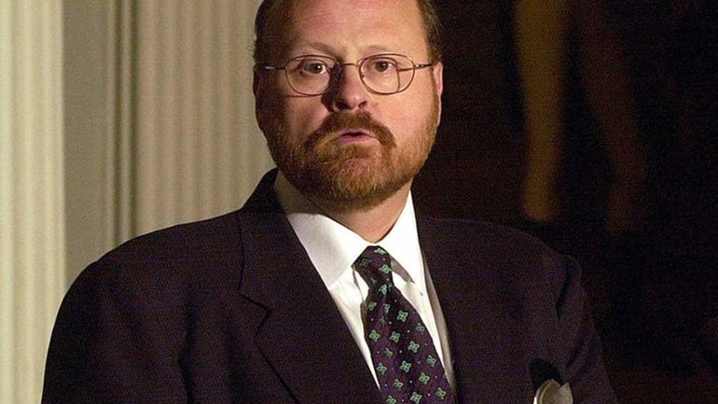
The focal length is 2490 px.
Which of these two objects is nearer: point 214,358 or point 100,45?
point 214,358

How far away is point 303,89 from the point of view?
177 inches

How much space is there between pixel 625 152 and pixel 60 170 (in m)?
1.44

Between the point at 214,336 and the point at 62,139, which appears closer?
the point at 214,336

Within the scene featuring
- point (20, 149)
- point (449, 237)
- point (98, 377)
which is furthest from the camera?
point (20, 149)

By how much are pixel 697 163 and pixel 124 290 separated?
234cm

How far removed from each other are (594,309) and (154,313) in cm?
247

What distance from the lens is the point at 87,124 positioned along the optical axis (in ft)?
21.5

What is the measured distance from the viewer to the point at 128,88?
6.55m

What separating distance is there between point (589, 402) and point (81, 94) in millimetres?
2158

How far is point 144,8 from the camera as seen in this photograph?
21.4 feet

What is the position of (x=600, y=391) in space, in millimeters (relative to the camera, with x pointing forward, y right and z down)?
(4895, 473, 371)

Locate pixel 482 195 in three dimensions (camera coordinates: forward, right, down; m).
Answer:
(6.79, 0.34, -0.02)

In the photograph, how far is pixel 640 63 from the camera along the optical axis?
635 cm

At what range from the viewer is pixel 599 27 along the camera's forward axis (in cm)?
652

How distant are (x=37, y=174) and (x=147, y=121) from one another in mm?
534

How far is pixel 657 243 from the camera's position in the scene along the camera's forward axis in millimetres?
6320

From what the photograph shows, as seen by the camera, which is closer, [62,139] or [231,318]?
[231,318]

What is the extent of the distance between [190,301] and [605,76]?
2373 millimetres

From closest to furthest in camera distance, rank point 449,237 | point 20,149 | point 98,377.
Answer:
point 98,377 → point 449,237 → point 20,149

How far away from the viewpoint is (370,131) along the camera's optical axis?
4.42 metres

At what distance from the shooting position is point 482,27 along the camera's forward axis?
6.73 m

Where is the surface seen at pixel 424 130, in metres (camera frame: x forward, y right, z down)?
(4.60, 0.12, -0.13)
